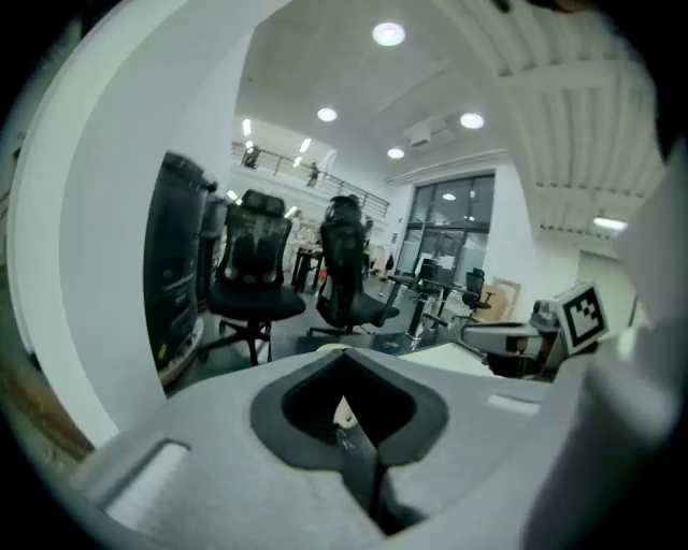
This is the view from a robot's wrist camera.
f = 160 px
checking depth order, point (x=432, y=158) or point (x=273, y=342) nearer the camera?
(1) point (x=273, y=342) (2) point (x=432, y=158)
1
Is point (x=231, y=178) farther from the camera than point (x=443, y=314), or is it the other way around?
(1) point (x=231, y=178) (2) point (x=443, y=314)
1
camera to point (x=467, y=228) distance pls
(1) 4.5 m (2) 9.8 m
1
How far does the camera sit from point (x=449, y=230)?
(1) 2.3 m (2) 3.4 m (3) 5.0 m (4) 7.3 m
3
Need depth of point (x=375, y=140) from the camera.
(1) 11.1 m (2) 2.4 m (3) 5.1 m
3
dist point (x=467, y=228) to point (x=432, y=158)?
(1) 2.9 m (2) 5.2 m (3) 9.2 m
1
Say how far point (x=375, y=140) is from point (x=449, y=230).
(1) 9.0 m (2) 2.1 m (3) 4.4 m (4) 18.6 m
3
